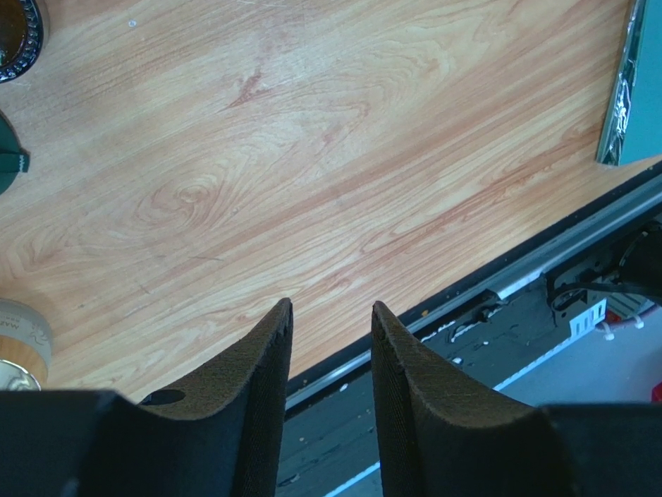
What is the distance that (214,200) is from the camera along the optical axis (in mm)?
259

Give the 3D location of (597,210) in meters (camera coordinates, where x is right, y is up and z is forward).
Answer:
(0.234, 0.033, 0.399)

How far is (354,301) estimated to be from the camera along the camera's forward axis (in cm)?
33.7

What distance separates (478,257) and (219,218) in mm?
210

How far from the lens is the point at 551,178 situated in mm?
357

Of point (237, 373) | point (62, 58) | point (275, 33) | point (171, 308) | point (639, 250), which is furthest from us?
point (639, 250)

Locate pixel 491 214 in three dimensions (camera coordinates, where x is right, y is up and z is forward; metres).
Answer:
(0.123, 0.026, 0.350)

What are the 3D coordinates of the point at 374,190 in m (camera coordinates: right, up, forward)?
(0.028, 0.038, 0.298)

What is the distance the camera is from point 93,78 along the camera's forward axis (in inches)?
8.23

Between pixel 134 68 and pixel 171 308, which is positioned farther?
pixel 171 308

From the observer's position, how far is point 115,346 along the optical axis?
27.7 centimetres

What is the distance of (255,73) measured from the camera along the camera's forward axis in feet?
0.77

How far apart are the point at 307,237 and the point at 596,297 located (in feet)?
1.04

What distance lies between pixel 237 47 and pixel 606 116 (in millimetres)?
281

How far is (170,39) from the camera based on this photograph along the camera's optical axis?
0.21 m

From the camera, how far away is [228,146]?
0.25 meters

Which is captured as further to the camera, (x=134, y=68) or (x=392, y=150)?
(x=392, y=150)

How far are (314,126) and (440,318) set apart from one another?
20.5cm

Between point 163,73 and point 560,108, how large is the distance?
0.27 m

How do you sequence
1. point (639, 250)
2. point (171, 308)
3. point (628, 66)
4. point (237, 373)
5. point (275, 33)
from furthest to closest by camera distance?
point (639, 250)
point (628, 66)
point (171, 308)
point (275, 33)
point (237, 373)

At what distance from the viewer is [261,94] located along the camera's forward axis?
0.794 feet

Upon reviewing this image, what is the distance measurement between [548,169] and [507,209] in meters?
0.04

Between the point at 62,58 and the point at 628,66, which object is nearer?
the point at 62,58
